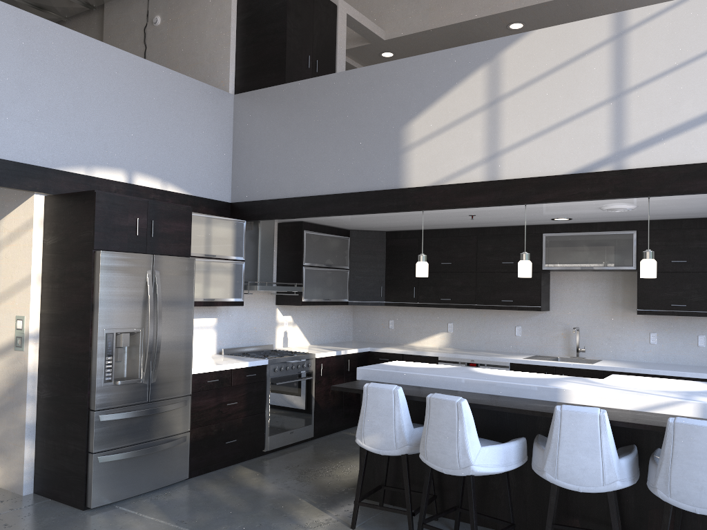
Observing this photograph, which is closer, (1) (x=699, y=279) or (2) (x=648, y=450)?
(2) (x=648, y=450)

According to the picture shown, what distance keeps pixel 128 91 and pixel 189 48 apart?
1656 millimetres

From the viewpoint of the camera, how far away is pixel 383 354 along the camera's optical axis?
7041mm

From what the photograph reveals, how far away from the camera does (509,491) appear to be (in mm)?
3661

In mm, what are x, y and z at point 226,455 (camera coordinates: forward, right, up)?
(5209, -1078, -1544)

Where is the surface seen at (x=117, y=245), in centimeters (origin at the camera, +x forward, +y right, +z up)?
(435, -168, 21)

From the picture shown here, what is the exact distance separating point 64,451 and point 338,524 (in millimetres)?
1986

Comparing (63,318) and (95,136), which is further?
(95,136)

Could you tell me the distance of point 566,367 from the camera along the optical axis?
5938 millimetres

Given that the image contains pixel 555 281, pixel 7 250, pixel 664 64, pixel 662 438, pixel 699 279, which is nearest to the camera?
pixel 662 438

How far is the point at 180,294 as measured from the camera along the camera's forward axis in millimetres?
4750

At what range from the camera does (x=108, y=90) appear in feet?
16.4

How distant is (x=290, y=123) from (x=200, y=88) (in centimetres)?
92

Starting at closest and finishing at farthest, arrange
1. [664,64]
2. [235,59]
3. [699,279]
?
[664,64]
[699,279]
[235,59]

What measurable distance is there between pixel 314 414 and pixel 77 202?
316 cm

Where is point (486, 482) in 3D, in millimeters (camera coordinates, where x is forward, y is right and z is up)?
(4015, 872, -1362)

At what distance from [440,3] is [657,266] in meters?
3.81

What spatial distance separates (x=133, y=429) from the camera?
14.4ft

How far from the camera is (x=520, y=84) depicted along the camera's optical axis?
4585 mm

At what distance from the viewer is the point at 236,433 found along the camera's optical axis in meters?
5.31

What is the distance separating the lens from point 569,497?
3.73 metres

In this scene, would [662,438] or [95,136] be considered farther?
[95,136]

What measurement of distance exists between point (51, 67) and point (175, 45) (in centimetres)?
231
